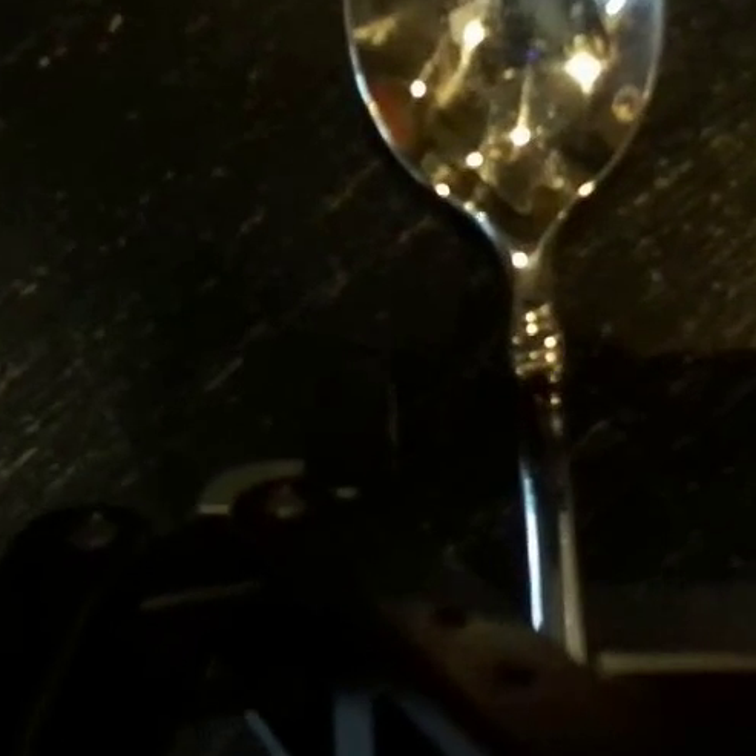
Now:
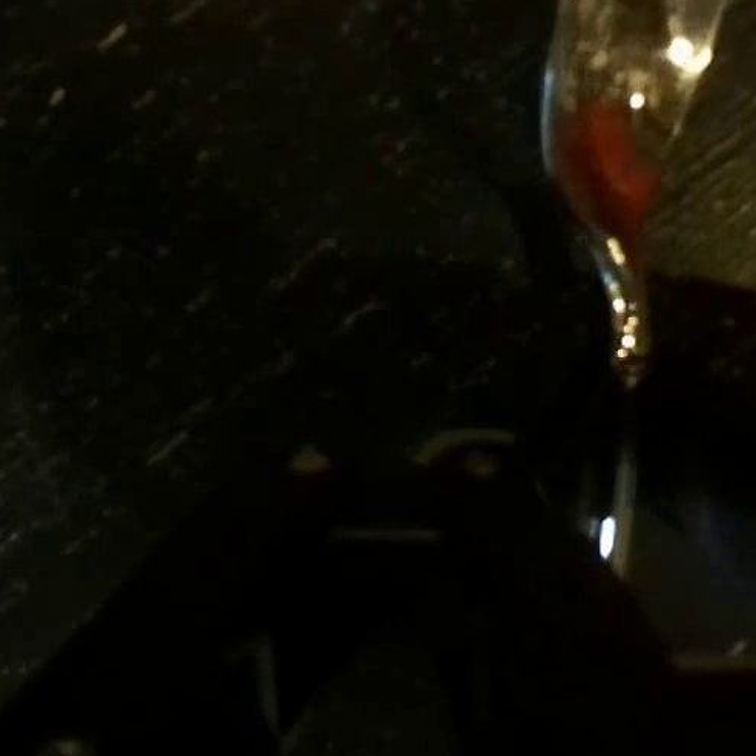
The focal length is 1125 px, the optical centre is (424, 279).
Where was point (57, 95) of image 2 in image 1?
[116, 22]
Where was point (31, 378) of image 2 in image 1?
[88, 304]
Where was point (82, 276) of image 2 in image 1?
[138, 200]
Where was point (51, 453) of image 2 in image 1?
[107, 381]
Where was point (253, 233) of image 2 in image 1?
[305, 152]
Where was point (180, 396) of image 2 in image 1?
[234, 320]
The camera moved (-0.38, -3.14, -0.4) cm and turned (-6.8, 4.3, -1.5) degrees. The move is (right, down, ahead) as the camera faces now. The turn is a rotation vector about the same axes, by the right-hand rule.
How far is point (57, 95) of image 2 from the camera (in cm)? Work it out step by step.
In image 1: (116, 22)
Lens distortion: small
With the camera's turn undone = (116, 22) rotated by (6.8, -4.3, 1.5) degrees = (19, -141)
Disparity in y = -141 − 95 = -236 px
Pixels from centre = -141 − 279 = -420 px
Depth = (focal length × move down − pixels from centre × move ahead) ÷ disparity = (1125 × (-3.14) − (-420) × (-0.4)) ÷ (-236) = (-3532.5 − 168) ÷ (-236) = -3700.5 ÷ (-236) = 15.7 cm
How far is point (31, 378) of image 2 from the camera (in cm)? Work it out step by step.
In image 1: (88, 304)
Lens distortion: small
With the camera's turn undone = (88, 304) rotated by (6.8, -4.3, 1.5) degrees = (-7, 159)
Disparity in y = 159 − 378 = -219 px
Pixels from centre = 159 − 279 = -120 px
Depth = (focal length × move down − pixels from centre × move ahead) ÷ disparity = (1125 × (-3.14) − (-120) × (-0.4)) ÷ (-219) = (-3532.5 − 48) ÷ (-219) = -3580.5 ÷ (-219) = 16.3 cm
